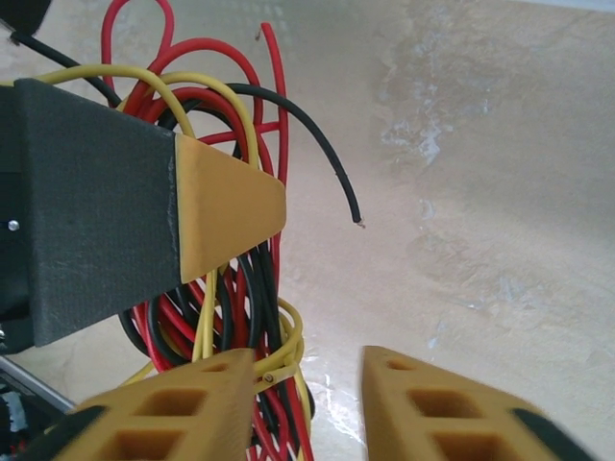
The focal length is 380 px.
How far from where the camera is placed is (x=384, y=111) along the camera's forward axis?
27.4cm

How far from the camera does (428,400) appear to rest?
0.073 m

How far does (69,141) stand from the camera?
0.266ft

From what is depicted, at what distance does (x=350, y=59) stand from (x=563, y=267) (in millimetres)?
204

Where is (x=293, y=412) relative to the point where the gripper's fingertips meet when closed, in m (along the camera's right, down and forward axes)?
(-0.005, 0.027, 0.031)

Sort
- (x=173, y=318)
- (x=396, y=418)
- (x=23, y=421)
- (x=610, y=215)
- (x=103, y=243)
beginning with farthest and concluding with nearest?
(x=23, y=421) > (x=610, y=215) > (x=173, y=318) > (x=103, y=243) > (x=396, y=418)

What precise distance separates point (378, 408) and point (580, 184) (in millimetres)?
231

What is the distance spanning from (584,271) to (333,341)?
0.536ft

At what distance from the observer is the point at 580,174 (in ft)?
0.757

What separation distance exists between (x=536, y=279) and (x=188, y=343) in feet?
0.698

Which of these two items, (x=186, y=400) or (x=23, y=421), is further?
(x=23, y=421)

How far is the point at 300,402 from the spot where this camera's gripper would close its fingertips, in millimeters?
42

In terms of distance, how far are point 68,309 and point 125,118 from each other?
0.145 ft

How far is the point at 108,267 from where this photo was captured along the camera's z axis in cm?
8.5

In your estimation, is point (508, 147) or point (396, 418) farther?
point (508, 147)

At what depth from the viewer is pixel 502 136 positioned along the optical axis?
0.247 m

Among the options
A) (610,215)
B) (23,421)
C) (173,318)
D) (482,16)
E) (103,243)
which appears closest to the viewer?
(103,243)

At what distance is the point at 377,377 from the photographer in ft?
0.247

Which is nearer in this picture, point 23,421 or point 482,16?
point 482,16

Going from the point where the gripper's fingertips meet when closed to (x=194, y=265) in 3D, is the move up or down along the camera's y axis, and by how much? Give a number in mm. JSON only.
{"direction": "up", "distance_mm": 25}

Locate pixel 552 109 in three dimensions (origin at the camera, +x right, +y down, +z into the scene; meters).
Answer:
(0.157, -0.075, 0.239)

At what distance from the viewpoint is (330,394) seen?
26.7cm

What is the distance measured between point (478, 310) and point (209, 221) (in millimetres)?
208

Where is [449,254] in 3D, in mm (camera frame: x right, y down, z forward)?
(96, 17, 251)

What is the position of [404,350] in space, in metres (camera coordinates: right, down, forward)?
(0.067, 0.082, 0.254)

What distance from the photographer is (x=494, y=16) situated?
10.06 inches

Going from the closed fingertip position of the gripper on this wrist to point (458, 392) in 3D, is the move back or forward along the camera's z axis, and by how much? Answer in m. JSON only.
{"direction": "back", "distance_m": 0.024}
